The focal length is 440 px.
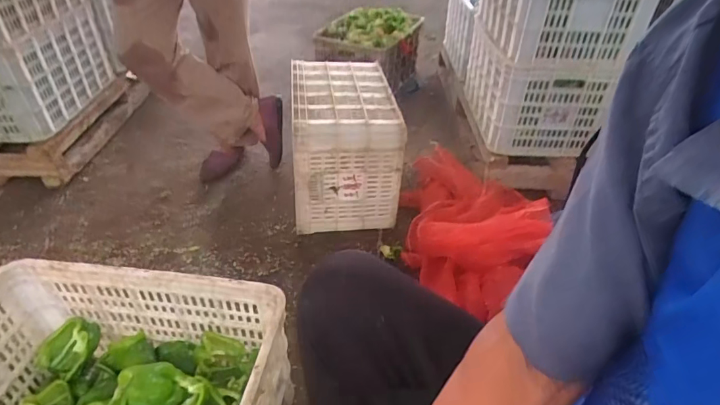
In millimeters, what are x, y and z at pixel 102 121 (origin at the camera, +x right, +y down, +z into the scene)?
(-953, -301, 1647)

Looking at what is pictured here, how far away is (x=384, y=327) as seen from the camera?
48.9cm

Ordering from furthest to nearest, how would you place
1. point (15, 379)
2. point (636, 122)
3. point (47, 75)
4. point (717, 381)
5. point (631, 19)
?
point (47, 75), point (631, 19), point (15, 379), point (636, 122), point (717, 381)

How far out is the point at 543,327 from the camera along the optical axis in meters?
0.324

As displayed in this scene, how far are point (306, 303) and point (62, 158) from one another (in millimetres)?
1287

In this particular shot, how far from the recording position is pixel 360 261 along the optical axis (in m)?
0.545

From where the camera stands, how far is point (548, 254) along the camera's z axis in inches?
13.20

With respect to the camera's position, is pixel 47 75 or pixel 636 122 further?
pixel 47 75

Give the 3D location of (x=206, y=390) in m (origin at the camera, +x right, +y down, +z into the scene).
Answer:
(-0.248, 0.304, 0.716)

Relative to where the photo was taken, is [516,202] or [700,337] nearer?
[700,337]

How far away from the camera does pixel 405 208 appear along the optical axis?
4.279ft

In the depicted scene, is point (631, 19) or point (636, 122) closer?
point (636, 122)

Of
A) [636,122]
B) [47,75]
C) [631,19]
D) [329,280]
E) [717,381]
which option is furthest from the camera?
[47,75]

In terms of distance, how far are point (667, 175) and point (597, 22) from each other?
121.4cm

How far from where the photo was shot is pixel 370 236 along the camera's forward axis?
1.293 m

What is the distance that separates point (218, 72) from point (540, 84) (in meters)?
0.962

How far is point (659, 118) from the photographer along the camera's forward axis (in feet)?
0.792

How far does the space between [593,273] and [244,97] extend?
4.307 feet

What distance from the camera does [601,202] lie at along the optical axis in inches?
11.38

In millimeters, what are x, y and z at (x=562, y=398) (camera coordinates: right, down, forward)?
(152, 147, 333)

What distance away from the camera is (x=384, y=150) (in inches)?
45.34

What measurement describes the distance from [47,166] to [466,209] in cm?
128.2

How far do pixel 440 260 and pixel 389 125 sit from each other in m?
0.372
